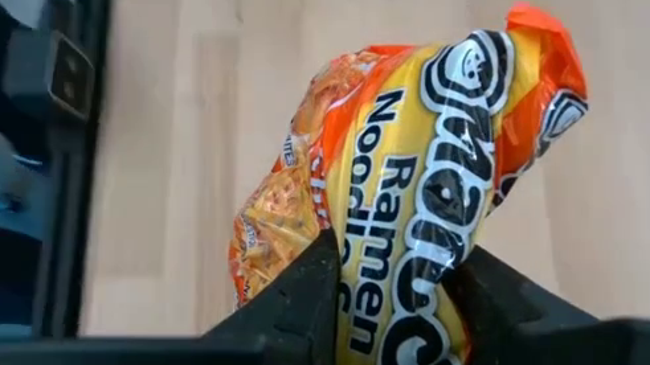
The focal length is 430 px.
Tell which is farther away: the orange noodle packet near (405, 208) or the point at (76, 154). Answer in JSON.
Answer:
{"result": "point at (76, 154)"}
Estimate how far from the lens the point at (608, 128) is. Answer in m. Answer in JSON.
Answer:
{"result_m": 0.336}
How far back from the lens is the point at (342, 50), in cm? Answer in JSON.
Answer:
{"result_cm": 33.2}
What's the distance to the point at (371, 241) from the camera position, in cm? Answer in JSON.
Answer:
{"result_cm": 8.1}
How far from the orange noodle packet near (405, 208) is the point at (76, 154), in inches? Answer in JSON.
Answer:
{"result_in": 11.0}
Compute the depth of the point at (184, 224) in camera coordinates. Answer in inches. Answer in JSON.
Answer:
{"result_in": 11.6}
